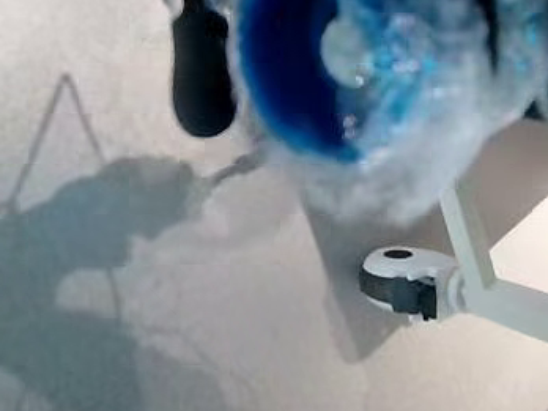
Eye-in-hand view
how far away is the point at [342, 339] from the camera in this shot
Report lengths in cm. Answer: about 74.0 centimeters
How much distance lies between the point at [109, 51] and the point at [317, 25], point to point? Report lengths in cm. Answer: about 55.9 centimeters
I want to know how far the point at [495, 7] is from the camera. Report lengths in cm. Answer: about 7.3 centimeters
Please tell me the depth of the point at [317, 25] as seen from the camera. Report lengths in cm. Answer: about 9.5 centimeters
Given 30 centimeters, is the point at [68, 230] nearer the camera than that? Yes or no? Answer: no
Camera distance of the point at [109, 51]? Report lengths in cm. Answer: about 59.6 centimeters
